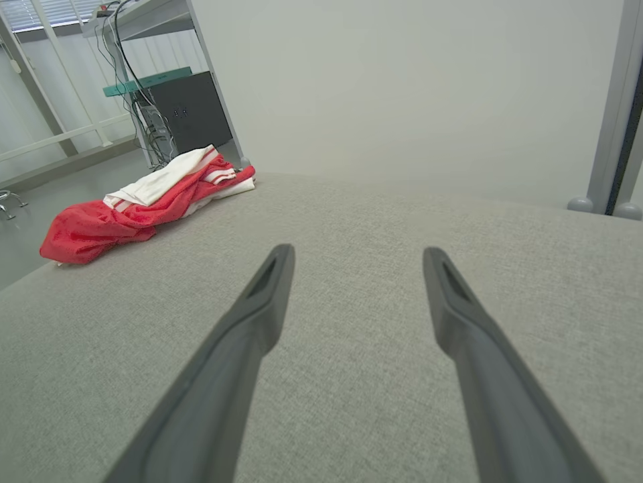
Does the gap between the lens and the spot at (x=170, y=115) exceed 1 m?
Yes.
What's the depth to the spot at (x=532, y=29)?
0.44 m.
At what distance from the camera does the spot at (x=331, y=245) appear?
0.32 m.
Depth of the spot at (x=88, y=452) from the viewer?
0.21 m.
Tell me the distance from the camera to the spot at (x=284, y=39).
0.76 m.
